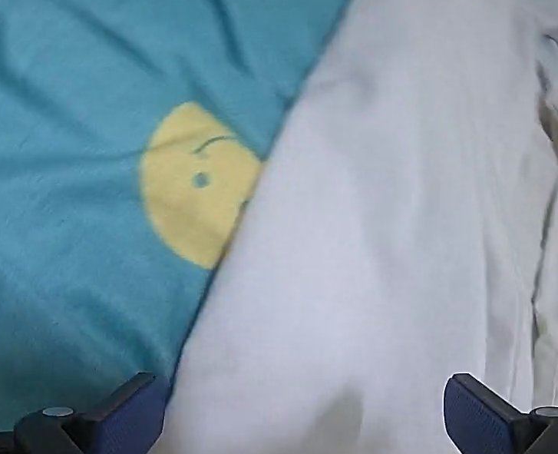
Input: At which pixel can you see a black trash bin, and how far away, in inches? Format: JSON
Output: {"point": null, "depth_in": null}
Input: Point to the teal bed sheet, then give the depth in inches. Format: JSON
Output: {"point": [55, 81], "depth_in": 7.7}
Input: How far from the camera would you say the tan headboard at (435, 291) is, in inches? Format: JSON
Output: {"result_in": null}
